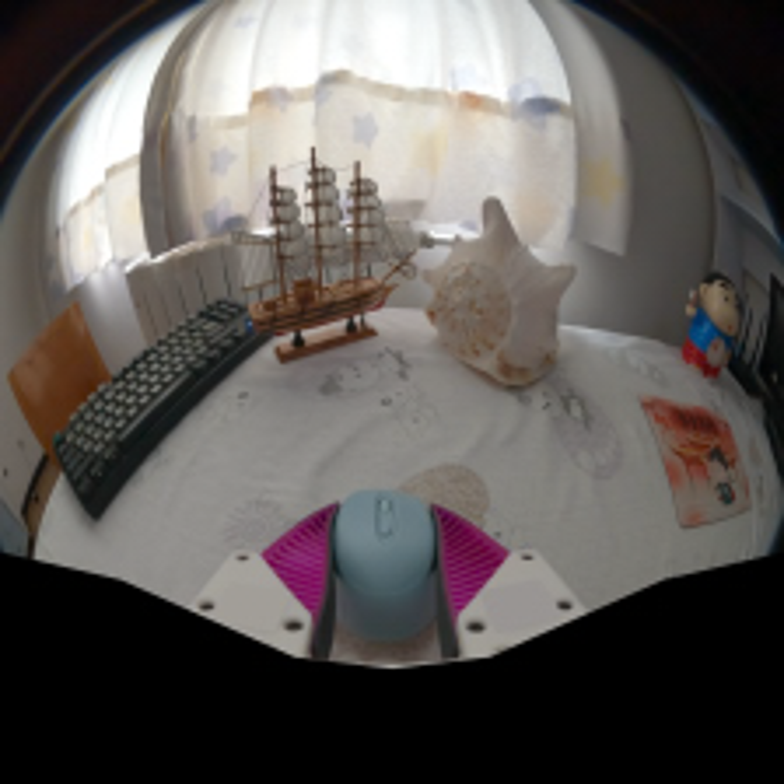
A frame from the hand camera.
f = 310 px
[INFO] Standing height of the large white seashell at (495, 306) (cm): 15.8
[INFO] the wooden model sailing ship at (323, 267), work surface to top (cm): 19.7
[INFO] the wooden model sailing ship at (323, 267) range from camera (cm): 31.0
